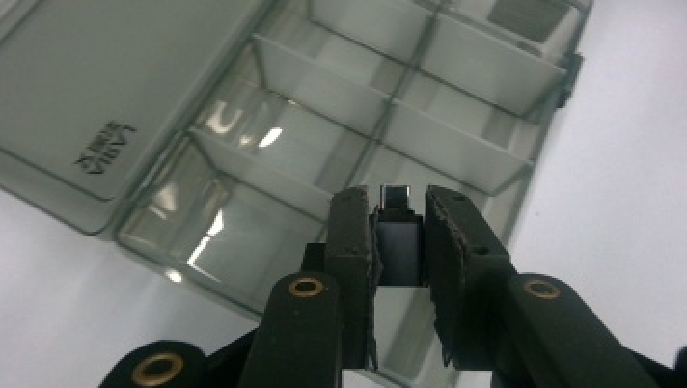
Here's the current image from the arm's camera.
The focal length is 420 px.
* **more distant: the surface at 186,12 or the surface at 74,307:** The surface at 186,12.
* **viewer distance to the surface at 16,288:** 17.7 centimeters.
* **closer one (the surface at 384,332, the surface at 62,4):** The surface at 384,332.
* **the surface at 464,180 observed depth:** 19.6 centimeters.
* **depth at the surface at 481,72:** 19.7 centimeters.
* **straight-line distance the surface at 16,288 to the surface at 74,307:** 2.6 centimeters.
